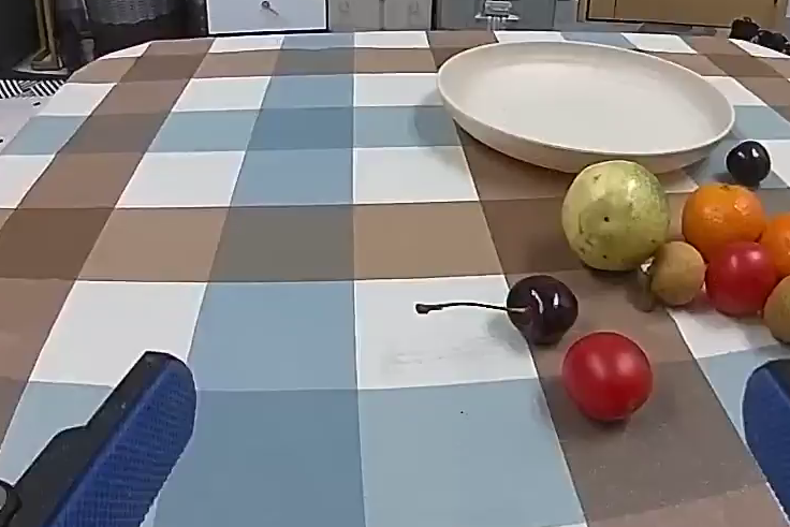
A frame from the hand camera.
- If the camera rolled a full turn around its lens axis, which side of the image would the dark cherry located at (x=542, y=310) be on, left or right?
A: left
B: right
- B
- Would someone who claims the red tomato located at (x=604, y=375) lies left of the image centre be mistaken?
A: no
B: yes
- B
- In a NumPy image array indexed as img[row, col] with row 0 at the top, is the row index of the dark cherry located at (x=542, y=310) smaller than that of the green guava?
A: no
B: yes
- A
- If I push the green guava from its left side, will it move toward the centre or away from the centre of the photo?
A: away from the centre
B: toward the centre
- A
